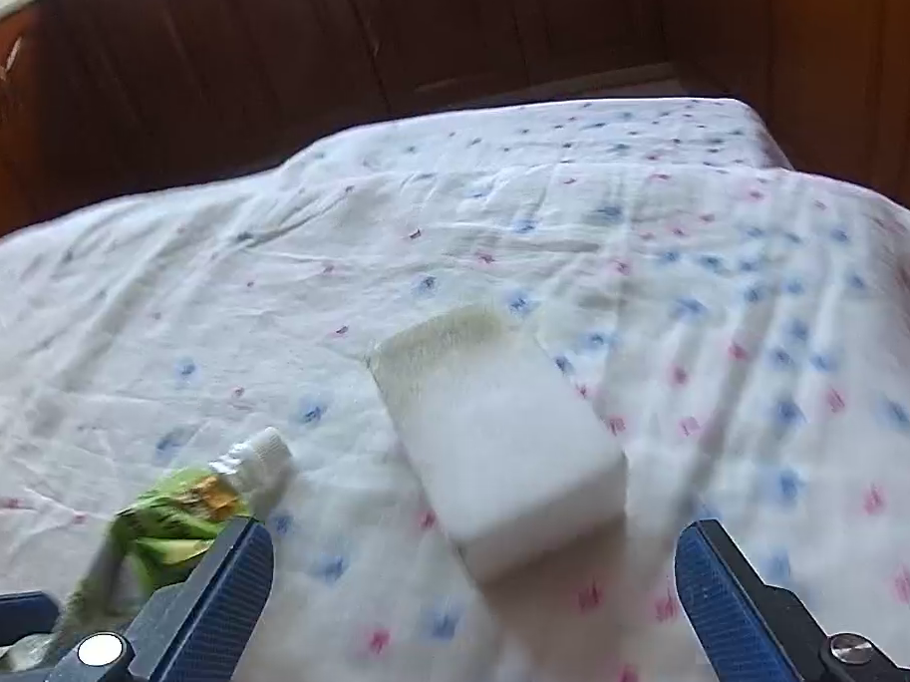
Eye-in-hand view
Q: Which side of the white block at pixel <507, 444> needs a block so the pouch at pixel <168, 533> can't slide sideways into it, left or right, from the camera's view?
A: Left.
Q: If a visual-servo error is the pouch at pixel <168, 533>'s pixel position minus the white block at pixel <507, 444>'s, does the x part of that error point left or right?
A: Left.
